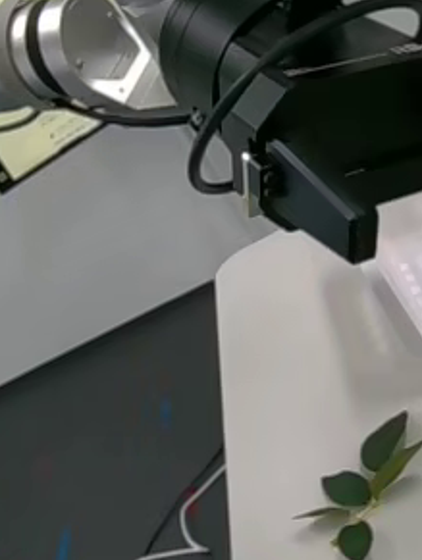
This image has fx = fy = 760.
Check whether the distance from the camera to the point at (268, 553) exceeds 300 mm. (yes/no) Yes
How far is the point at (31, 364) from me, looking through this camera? 2954 mm
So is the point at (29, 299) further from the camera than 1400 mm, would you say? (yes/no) Yes
